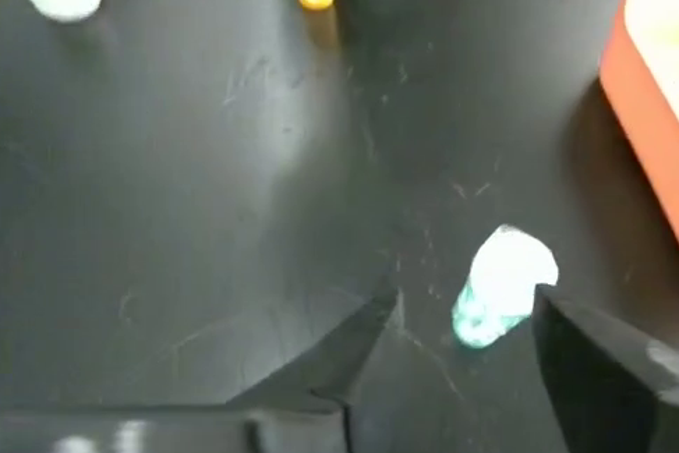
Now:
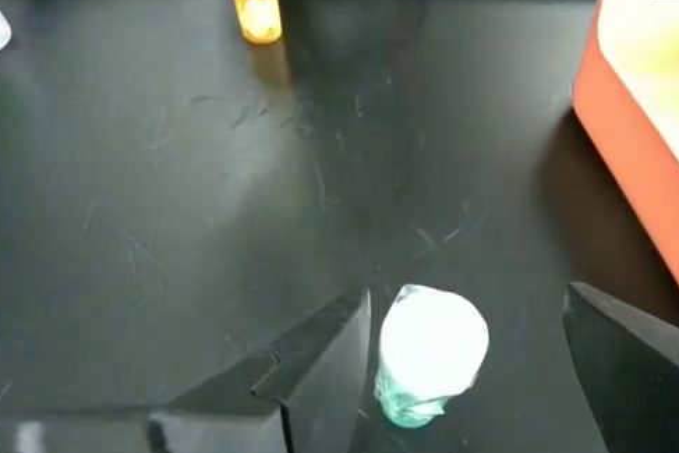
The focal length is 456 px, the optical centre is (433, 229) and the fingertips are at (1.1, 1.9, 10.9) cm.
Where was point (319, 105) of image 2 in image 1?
[367, 68]
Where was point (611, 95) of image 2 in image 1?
[632, 71]
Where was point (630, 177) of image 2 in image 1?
[645, 145]
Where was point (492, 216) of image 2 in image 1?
[520, 175]
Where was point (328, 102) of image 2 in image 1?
[374, 64]
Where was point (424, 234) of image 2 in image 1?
[459, 189]
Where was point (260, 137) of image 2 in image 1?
[315, 97]
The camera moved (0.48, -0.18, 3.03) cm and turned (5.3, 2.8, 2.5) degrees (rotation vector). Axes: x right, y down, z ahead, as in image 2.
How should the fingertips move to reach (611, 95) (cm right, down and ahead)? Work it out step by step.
Match in image 1: (632, 71)
Lens distortion: small, but there's too little parallax to triangulate reliably
Depth by eye ≈ 20.8 cm
Right of the camera = (x - centre x) * depth / focal length = (611 - 433) * 20.8 / 456 = 8.1 cm
Down from the camera = (y - centre y) * depth / focal length = (95 - 229) * 20.8 / 456 = -6.1 cm
Offset = (right, down, depth) - fingertips = (8.1, -6.1, 20.8) - (1.1, 1.9, 10.9) = (7.0, -8.0, 9.9) cm
If I closed now, would that point be between the fingertips? no
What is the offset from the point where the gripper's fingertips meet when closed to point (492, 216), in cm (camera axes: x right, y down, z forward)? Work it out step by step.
Match in image 1: (520, 175)
Lens distortion: small
With the camera's turn undone = (520, 175) rotated by (-5.3, -2.8, -2.5) degrees = (495, 214)
Shift in x = 495 - 492 = 3 px, too small to triangulate
Depth by eye ≈ 20.6 cm
Right of the camera = (x - centre x) * depth / focal length = (492 - 433) * 20.6 / 456 = 2.7 cm
Down from the camera = (y - centre y) * depth / focal length = (216 - 229) * 20.6 / 456 = -0.6 cm
Offset = (right, down, depth) - fingertips = (2.7, -0.6, 20.6) - (1.1, 1.9, 10.9) = (1.6, -2.5, 9.7) cm
If I closed now, would that point be between the fingertips? no
